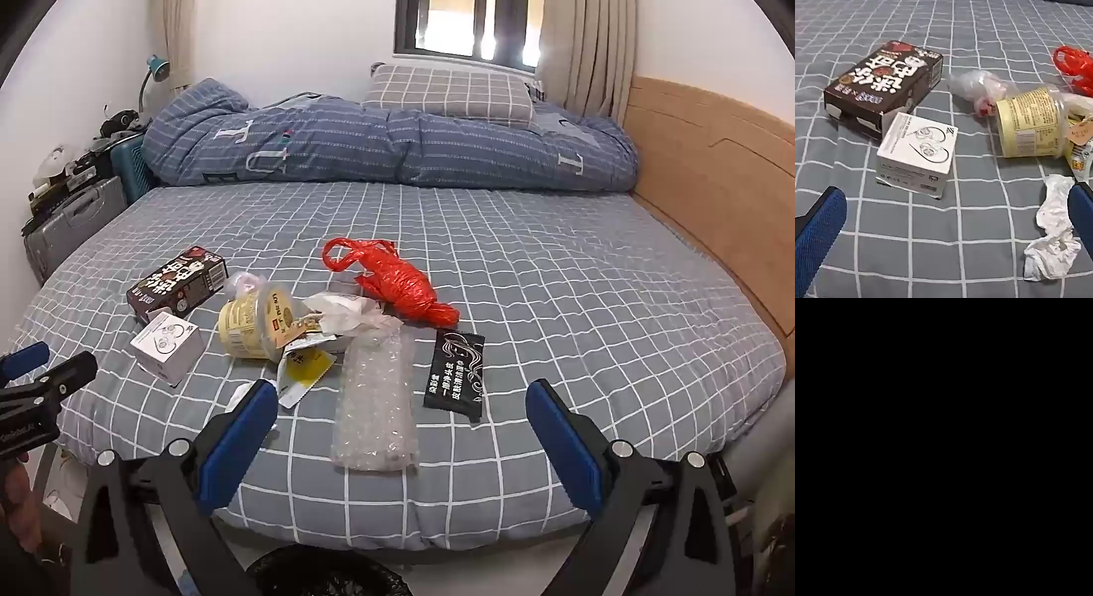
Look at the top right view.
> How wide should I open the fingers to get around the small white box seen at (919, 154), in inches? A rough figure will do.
3 inches
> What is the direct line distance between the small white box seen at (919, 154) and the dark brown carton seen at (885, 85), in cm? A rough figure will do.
11 centimetres
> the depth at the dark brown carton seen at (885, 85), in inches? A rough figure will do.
13 inches
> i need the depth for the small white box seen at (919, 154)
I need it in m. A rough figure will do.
0.26 metres
